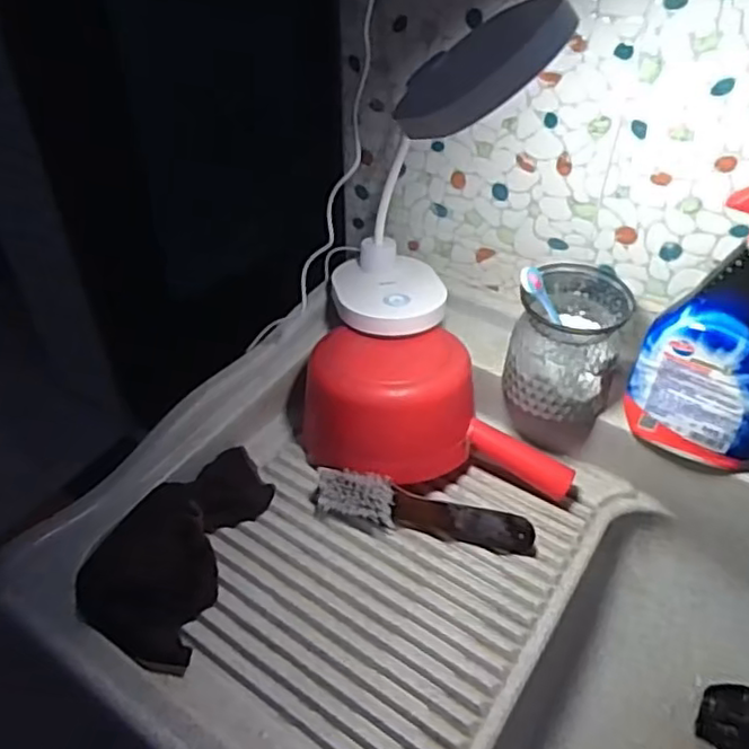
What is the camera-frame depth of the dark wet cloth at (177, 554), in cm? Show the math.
Opposite edges: (243, 447), (134, 661)
Physical size across the line of sight ≈ 21.3 cm
Apparent size = √((243 − 134)² + (661 − 447)²) = 240 px
Focal length ≈ 690 px
Distance from the camera = focal length × physical size ÷ apparent size = 690 × 21.3 ÷ 240 = 61.2 cm
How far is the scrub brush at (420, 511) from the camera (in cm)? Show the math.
Opposite edges: (316, 485), (536, 546)
Physical size across the line of sight ≈ 21.2 cm
Apparent size = √((536 − 316)² + (546 − 485)²) = 228 px
Distance from the camera = focal length × physical size ÷ apparent size = 690 × 21.2 ÷ 228 = 64.2 cm
